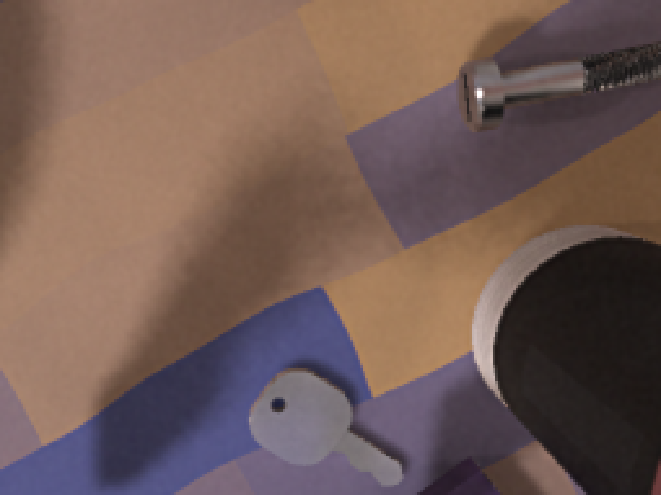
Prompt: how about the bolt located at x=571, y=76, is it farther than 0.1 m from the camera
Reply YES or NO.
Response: YES

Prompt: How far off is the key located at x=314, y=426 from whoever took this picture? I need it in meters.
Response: I'd estimate 0.192 m.

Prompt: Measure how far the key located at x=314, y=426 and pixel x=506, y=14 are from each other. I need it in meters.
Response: Around 0.105 m.

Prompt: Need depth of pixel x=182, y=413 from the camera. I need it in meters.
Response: 0.189 m from the camera.

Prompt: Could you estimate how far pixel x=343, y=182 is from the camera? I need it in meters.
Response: Estimated at 0.184 m.

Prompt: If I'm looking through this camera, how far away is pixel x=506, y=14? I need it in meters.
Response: Estimated at 0.182 m.

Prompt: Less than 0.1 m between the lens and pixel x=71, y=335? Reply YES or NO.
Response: NO

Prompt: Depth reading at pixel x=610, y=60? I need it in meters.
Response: It's about 0.176 m away.

